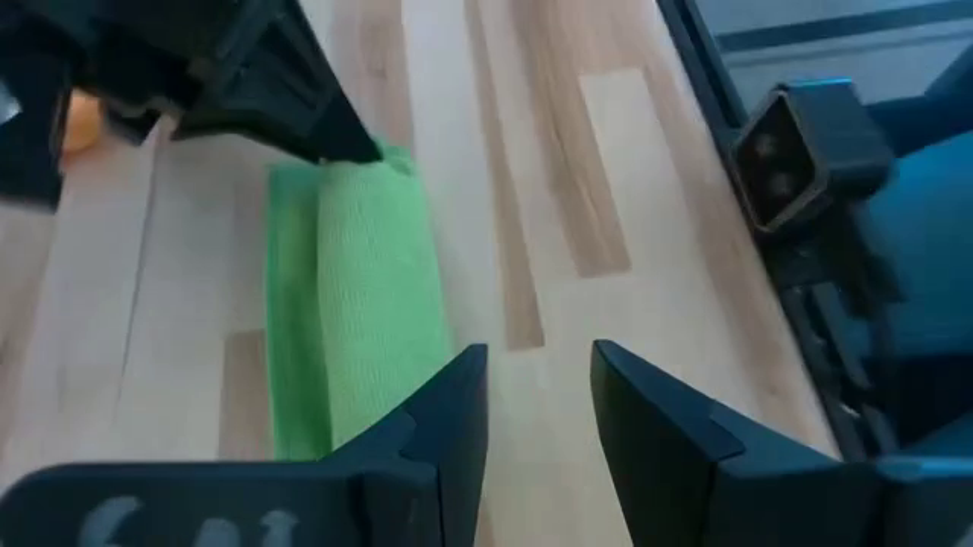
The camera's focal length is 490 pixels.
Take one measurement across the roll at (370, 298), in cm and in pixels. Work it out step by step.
Actual size ≈ 7.7 cm
Opposite edges: (266, 309), (442, 291)
Apparent size = sqrt((442 - 266)^2 + (309 - 291)^2) = 177 px
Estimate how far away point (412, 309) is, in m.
0.197
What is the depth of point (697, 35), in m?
0.267
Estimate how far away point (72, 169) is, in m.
0.252
